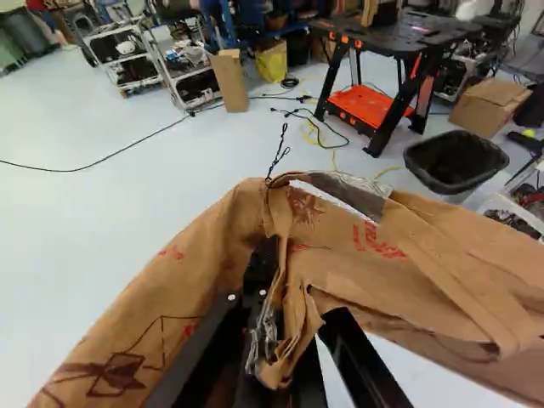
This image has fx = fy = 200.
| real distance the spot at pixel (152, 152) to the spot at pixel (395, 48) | 1.78 m. |
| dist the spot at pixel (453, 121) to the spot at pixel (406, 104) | 0.71 m. |
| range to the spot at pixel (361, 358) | 0.09 m. |
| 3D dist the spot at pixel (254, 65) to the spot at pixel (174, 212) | 2.23 m. |
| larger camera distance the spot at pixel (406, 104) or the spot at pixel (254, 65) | The spot at pixel (254, 65). |
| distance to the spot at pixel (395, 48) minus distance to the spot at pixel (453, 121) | -0.63 m. |
